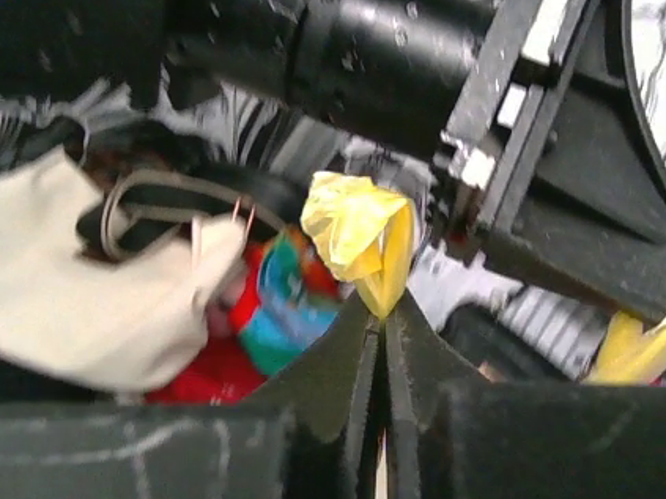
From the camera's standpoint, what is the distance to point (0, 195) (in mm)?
619

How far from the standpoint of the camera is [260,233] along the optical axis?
0.674 metres

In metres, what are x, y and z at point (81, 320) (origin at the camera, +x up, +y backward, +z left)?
(-0.063, -0.568, 0.224)

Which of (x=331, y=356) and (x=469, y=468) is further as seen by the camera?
(x=331, y=356)

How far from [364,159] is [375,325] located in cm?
71.8

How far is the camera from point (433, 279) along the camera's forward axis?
72.7cm

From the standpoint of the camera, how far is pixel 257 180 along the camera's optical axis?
0.713 metres

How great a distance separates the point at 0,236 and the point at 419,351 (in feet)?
1.976

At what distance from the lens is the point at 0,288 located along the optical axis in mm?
577

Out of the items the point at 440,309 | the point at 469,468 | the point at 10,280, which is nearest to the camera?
the point at 469,468

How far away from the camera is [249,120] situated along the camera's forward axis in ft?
2.652

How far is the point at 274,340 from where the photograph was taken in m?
0.620

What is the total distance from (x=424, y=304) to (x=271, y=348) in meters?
0.206

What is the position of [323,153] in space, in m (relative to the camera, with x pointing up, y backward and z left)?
(0.134, -0.855, 0.012)

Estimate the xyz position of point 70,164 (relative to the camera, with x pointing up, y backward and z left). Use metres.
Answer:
(0.092, -0.673, 0.281)

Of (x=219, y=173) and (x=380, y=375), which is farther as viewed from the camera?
(x=219, y=173)

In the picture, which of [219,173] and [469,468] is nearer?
[469,468]

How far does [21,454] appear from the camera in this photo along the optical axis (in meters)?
0.034

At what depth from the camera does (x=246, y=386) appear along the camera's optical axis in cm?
60.1

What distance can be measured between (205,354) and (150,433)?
57.7cm

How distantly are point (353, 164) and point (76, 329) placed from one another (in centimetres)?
41.5

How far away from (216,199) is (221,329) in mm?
137

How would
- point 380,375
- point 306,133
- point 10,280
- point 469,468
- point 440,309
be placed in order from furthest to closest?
point 306,133 > point 440,309 > point 10,280 > point 380,375 > point 469,468
